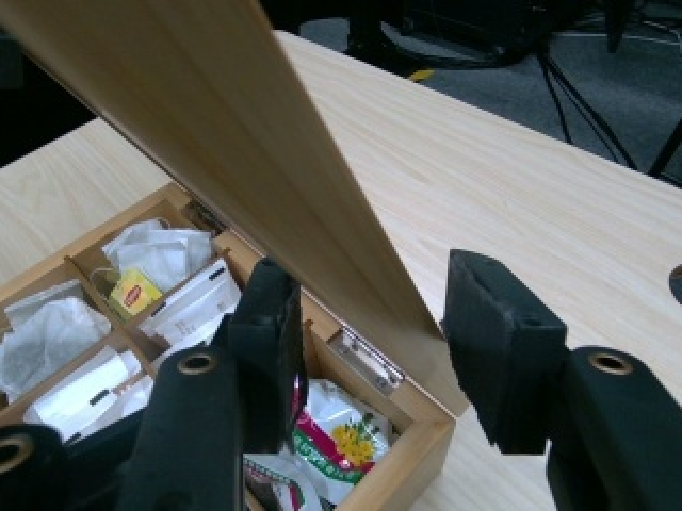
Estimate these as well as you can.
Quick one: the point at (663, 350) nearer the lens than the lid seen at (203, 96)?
No.
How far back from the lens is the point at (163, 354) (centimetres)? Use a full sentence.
From the lens, the point at (163, 354) is about 24.7cm away.
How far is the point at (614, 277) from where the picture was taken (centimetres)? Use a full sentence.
The camera is separated from the point at (614, 277) by 31.6cm.
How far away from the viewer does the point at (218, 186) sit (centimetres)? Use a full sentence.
The scene depth at the point at (218, 186) is 5.3cm.
